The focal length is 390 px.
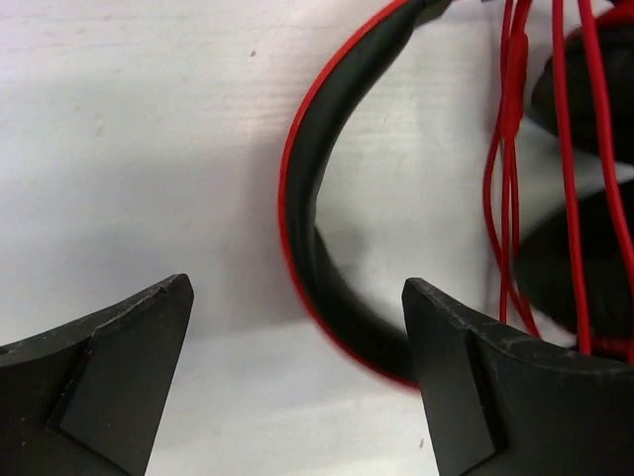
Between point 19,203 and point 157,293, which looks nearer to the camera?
point 157,293

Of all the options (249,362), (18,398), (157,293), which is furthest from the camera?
(249,362)

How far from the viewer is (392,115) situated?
172 millimetres

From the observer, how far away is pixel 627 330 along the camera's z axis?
0.137 m

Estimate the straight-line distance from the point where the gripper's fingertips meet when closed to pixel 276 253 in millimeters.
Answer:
33

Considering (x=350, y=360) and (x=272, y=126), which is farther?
(x=350, y=360)

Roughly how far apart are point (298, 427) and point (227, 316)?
0.230 feet

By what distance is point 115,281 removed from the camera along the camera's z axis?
0.566 feet

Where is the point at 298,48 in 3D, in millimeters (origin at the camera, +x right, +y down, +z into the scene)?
(-5, -81, 162)

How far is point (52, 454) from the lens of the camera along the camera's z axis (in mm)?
75

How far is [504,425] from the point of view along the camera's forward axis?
0.237 ft

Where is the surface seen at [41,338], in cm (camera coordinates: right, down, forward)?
(-6.1, 2.2, 8.8)

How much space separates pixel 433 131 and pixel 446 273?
0.068 metres

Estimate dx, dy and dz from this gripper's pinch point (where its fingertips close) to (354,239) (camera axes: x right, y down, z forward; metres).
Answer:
(0.026, -0.018, 0.032)

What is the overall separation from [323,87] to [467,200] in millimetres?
85

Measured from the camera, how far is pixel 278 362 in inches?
7.46

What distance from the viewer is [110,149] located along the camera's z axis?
161 mm

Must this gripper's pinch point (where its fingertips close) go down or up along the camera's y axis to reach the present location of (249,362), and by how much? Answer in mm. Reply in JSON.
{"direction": "down", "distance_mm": 42}

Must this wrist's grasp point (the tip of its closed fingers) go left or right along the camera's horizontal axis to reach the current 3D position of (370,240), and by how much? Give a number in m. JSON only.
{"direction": "right", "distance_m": 0.034}

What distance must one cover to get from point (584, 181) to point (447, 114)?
0.078 metres

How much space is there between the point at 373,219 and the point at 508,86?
0.278 ft

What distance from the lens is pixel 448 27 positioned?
167mm

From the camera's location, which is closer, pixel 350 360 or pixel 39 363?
pixel 39 363

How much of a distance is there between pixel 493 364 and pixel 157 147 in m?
0.148

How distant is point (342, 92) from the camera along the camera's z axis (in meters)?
0.165

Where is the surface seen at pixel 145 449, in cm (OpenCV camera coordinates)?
(-4.8, 6.1, 11.4)

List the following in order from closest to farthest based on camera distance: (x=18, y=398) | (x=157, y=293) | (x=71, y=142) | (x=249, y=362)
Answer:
1. (x=18, y=398)
2. (x=157, y=293)
3. (x=71, y=142)
4. (x=249, y=362)
